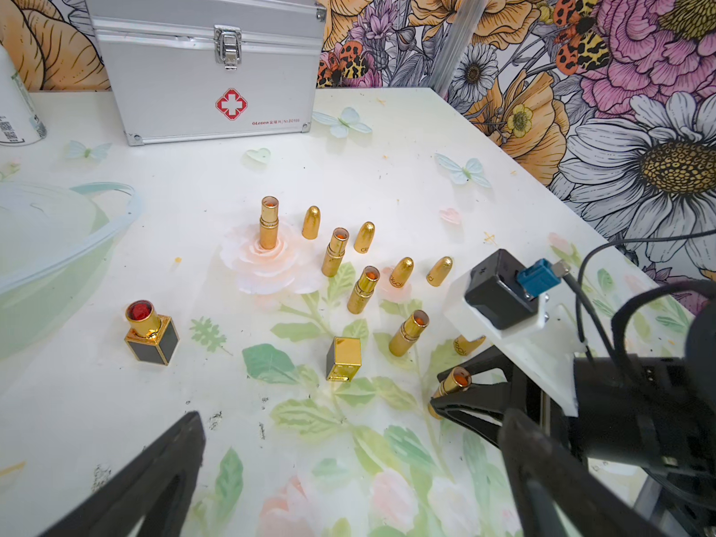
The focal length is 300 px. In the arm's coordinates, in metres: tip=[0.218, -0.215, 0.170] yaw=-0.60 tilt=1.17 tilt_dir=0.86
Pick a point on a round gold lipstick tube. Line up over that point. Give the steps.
Round gold lipstick tube: at (363, 288)
Spot straight below the gripper: (297, 483)
Offset right in the image ≈ 0.043 m
Offset up in the image ≈ 0.143 m
Image right, in the arm's axes = (cos(yaw), sin(yaw)) = (cos(-0.60), sin(-0.60)) = (0.825, -0.565)
Image up, in the arm's axes = (-sin(yaw), cos(yaw)) = (0.565, 0.825)
Move = offset right × image right + offset up × image up = 0.043 × (0.825, -0.565) + 0.143 × (0.565, 0.825) = (0.116, 0.094) m
Goal = tip + move = (0.218, -0.215) + (0.116, 0.094) = (0.334, -0.121) m
Distance to move = √(0.116² + 0.094²) = 0.149 m
Already lined up (within 0.02 m)? 0.149 ≥ 0.02, so no
